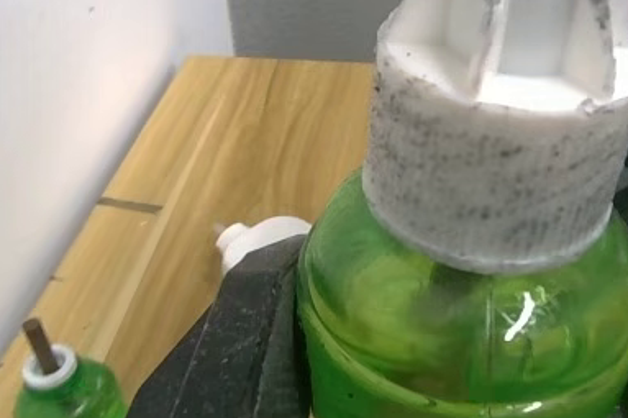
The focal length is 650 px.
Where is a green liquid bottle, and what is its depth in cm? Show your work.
Location: (466, 390)
Edge pixels: (306, 333), (623, 383)
Span in pixels = sqrt((623 - 306)^2 + (383 - 333)^2) = 321 px
True span ≈ 3.5 cm
Distance from the camera = focal length * true span / span in pixels = 650 * 3.5 / 321 = 7.1 cm
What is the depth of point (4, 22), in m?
0.355
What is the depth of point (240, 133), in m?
0.491
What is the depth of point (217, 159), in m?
0.464
